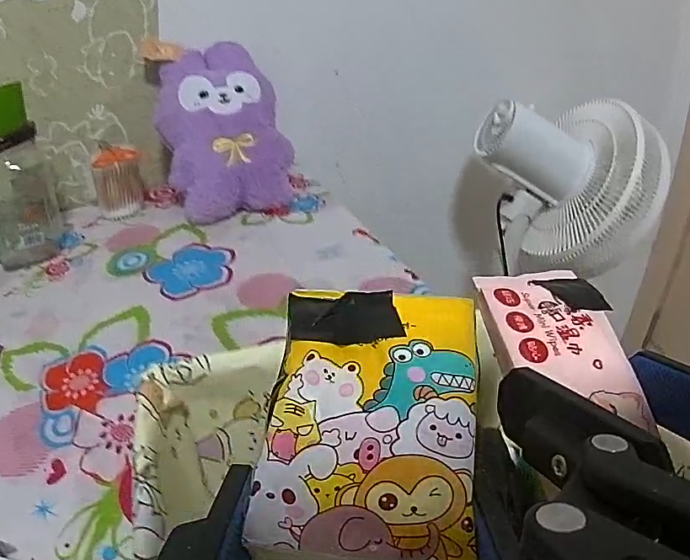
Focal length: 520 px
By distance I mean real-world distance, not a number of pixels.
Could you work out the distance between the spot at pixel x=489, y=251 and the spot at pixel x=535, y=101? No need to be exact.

299 millimeters

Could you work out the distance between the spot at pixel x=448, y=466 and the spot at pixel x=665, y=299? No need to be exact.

1276 millimeters

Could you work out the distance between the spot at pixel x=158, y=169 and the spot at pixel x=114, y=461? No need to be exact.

456 millimeters

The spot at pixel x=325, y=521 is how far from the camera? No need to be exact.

95 millimeters

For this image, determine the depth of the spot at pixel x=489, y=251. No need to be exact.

964 millimeters

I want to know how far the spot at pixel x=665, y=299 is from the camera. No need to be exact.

1117 millimeters

